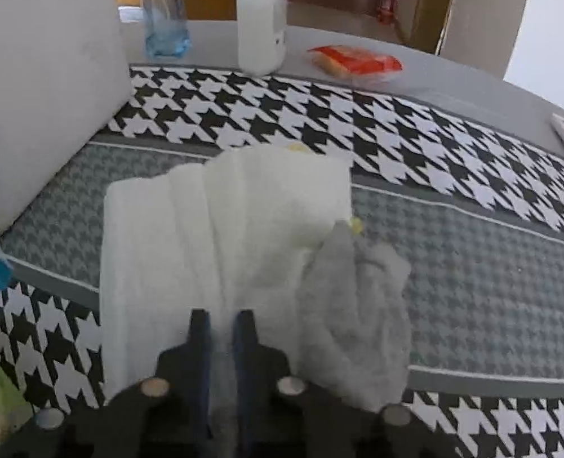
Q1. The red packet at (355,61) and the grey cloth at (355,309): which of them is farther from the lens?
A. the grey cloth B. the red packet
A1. B.

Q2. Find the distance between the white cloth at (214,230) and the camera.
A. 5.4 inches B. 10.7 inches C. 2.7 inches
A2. A.

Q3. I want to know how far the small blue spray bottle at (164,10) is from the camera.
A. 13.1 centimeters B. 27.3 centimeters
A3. B.

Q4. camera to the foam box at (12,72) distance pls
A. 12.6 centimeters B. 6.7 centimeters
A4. A.

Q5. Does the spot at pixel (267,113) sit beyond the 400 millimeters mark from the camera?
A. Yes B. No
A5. B.

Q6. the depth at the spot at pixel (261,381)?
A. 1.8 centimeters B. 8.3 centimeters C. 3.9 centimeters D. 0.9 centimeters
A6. B.

